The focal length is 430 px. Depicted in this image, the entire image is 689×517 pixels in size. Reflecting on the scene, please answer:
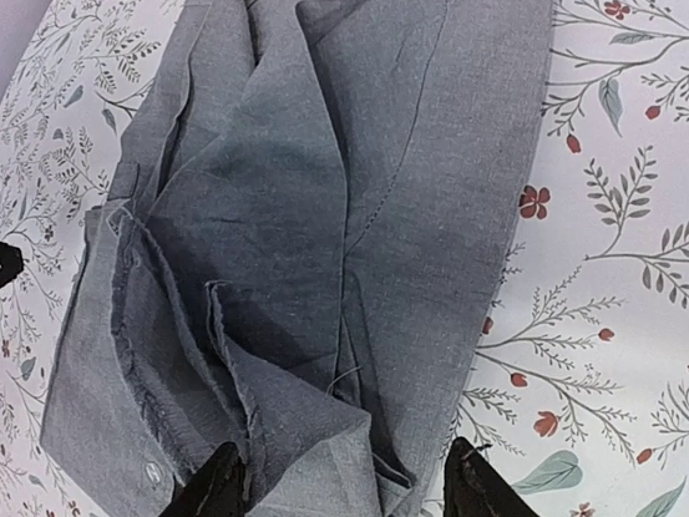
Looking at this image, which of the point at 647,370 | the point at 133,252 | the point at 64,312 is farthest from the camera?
the point at 64,312

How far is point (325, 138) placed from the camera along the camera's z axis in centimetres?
19.4

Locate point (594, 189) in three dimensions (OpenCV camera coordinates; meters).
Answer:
(0.116, -0.031, 0.172)

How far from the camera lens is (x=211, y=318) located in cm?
19.8

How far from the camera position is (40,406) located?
0.274 m

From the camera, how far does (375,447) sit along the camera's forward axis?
0.566 ft

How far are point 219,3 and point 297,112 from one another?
120 millimetres

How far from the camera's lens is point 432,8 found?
0.633 ft

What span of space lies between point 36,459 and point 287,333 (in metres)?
0.287

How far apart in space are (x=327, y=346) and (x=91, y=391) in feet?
0.546

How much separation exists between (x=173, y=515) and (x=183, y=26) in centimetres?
31.6

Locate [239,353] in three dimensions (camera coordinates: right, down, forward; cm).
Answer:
(-4.7, 4.2, 18.3)

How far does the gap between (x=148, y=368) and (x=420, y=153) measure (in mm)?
163

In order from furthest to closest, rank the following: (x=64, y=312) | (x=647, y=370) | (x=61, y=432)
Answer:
(x=64, y=312), (x=61, y=432), (x=647, y=370)

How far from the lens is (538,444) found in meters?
0.163

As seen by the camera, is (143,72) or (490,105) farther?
(143,72)

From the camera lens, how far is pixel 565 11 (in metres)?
0.187

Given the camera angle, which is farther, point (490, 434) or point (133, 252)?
point (133, 252)

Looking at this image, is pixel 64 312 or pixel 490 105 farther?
pixel 64 312

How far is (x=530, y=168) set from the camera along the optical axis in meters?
0.184

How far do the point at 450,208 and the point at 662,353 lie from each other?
0.119 m

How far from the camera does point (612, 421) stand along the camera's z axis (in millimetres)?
153

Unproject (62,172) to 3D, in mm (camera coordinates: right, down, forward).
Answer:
(-245, -73, 308)
